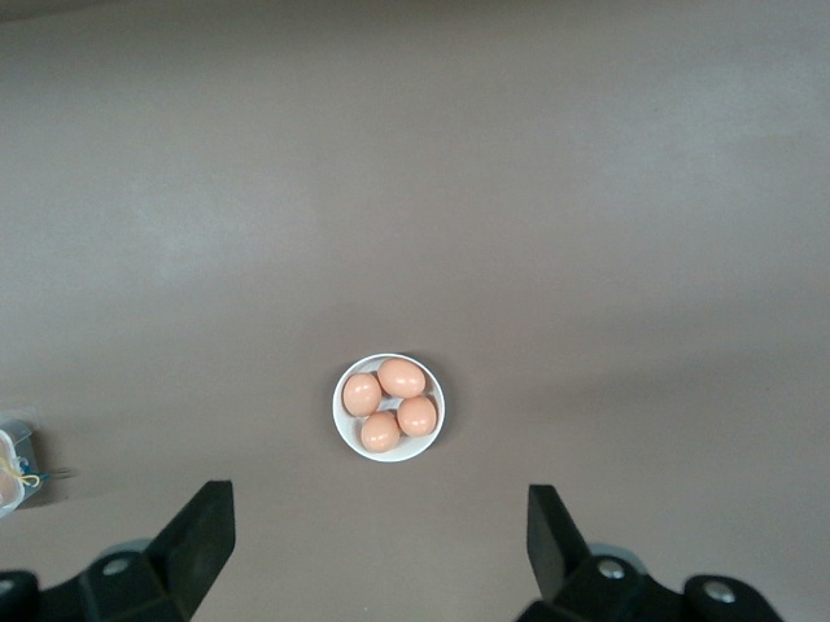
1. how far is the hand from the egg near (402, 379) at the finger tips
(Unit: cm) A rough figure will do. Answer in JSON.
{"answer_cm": 36}
